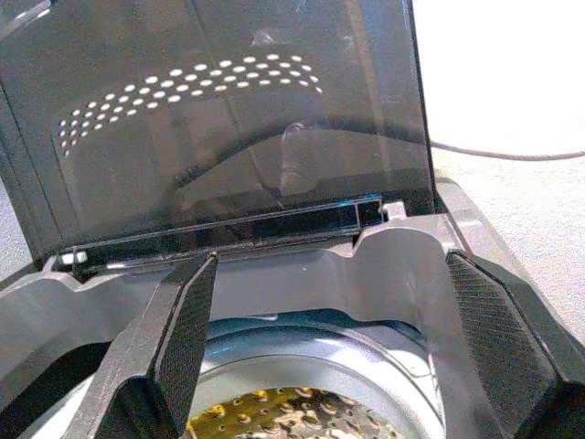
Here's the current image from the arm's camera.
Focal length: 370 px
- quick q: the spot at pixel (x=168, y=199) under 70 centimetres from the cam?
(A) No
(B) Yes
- B
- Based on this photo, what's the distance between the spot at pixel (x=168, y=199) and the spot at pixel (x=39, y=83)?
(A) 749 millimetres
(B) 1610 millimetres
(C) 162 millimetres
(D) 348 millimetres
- C
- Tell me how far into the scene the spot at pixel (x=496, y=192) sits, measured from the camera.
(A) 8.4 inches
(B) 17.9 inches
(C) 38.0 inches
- B
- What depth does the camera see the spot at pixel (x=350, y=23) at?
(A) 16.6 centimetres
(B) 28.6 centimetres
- B
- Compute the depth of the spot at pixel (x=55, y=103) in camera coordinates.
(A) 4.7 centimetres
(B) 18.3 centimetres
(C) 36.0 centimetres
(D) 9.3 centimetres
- C
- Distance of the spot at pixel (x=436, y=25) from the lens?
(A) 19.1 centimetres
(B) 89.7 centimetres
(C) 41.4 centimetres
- C
